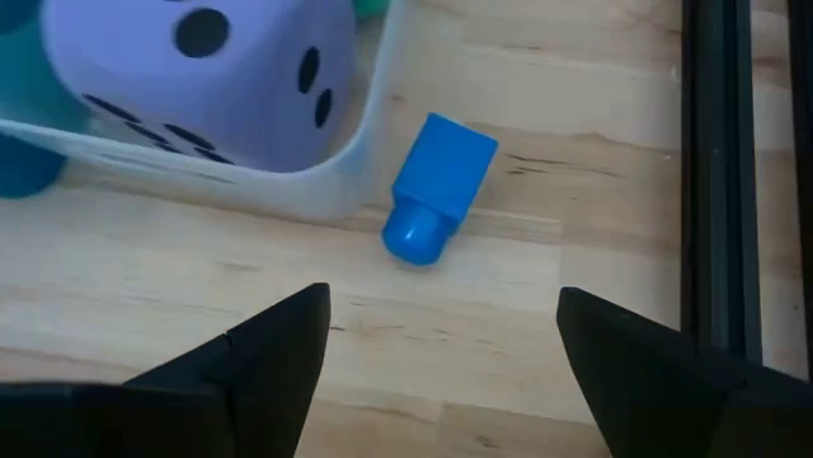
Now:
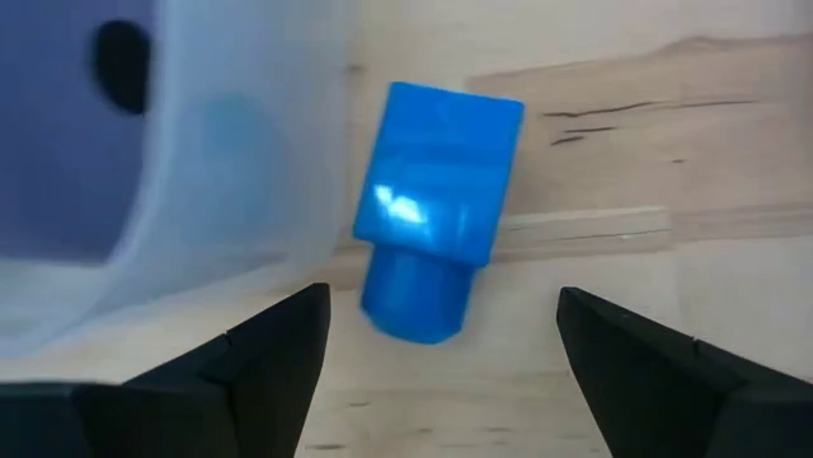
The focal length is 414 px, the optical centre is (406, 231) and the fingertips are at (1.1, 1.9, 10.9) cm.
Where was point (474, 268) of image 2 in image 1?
[455, 222]
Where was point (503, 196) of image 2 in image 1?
[477, 188]
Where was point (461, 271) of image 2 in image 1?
[447, 224]
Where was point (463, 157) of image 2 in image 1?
[461, 161]
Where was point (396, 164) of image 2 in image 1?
[425, 156]
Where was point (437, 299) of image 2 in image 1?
[430, 236]
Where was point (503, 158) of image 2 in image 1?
[482, 167]
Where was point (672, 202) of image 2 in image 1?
[566, 220]
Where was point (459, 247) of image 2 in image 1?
[449, 208]
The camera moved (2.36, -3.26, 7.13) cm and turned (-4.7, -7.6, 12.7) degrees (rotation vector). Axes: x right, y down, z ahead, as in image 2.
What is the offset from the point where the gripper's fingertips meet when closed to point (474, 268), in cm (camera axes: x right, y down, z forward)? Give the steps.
In image 1: (455, 222)
Lens distortion: small
Without the rotation = (455, 222) rotated by (4.7, 7.6, -12.7) degrees = (505, 170)
Parallax in y = 170 - 268 = -98 px
Pixels from centre = 170 - 231 = -61 px
Depth = (focal length * move down - pixels from centre * move ahead) / parallax = (414 * (-3.26) - (-61) * 7.13) / (-98) = (-1349.64 - (-434.93)) / (-98) = -914.71 / (-98) = 9.3 cm
Right of the camera = (x - centre x) * depth / focal length = (474 - 406) * 9.3 / 414 = 1.5 cm
Down from the camera = (y - centre y) * depth / focal length = (268 - 231) * 9.3 / 414 = 0.8 cm
Offset = (right, down, depth) - fingertips = (1.5, 0.8, 9.3) - (1.1, 1.9, 10.9) = (0.4, -1.1, -1.6) cm
Between the fingers? maybe
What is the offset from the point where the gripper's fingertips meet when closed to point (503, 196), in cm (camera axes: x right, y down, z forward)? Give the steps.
In image 1: (477, 188)
Lens distortion: small
Without the rotation = (477, 188) rotated by (4.7, 7.6, -12.7) degrees = (520, 130)
Parallax in y = 130 - 196 = -66 px
Pixels from centre = 130 - 231 = -101 px
Depth = (focal length * move down - pixels from centre * move ahead) / parallax = (414 * (-3.26) - (-101) * 7.13) / (-66) = (-1349.64 - (-720.13)) / (-66) = -629.51 / (-66) = 9.5 cm
Right of the camera = (x - centre x) * depth / focal length = (503 - 406) * 9.5 / 414 = 2.2 cm
Down from the camera = (y - centre y) * depth / focal length = (196 - 231) * 9.5 / 414 = -0.8 cm
Offset = (right, down, depth) - fingertips = (2.2, -0.8, 9.5) - (1.1, 1.9, 10.9) = (1.1, -2.7, -1.4) cm
Between the fingers? no
